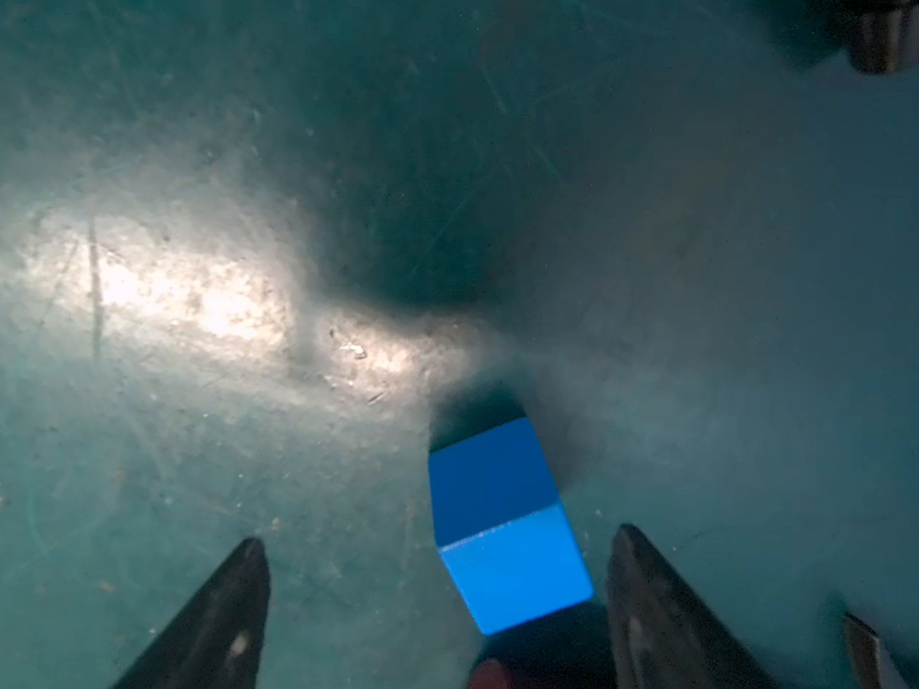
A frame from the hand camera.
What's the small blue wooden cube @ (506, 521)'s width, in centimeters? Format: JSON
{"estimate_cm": 3}

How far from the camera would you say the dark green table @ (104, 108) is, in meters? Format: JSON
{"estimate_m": 0.10}

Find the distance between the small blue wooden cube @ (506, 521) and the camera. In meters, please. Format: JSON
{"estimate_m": 0.11}

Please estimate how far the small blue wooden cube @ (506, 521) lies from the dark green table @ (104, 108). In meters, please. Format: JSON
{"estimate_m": 0.12}

